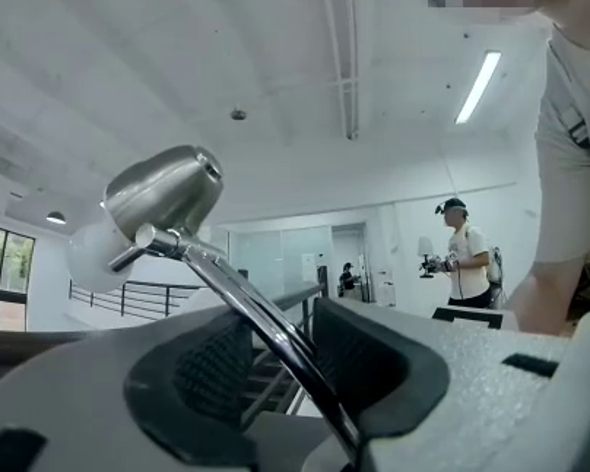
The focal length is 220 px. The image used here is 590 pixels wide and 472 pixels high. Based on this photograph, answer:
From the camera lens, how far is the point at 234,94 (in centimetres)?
287.1

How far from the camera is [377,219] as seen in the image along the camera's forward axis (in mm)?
5553

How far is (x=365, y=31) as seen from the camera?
5.644 ft

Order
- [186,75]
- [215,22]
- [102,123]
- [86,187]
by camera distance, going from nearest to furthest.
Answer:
[215,22], [186,75], [102,123], [86,187]

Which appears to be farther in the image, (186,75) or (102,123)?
(102,123)

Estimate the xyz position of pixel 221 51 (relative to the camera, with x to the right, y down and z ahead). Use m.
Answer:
(-0.931, -2.313, 2.102)

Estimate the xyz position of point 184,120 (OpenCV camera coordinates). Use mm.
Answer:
(-1990, -2024, 3315)

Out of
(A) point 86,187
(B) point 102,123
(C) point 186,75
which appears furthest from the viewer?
(A) point 86,187

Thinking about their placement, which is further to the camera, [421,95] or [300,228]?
[300,228]

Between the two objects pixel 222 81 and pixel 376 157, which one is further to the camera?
pixel 376 157

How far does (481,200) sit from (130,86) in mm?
6057

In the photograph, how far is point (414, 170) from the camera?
137.63 inches

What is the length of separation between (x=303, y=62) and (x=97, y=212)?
6549 millimetres

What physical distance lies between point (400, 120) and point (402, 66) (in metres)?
1.24

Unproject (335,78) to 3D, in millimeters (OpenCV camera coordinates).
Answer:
(621, -2249, 2659)

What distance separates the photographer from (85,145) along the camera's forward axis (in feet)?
10.73

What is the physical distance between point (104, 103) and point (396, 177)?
5226mm

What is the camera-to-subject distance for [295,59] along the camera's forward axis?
2.32m

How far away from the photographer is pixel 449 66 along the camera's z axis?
2.18 meters

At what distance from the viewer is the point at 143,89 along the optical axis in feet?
8.13

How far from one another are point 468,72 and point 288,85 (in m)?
2.74

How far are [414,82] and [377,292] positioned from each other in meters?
4.45

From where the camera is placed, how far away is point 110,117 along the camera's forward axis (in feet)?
9.36
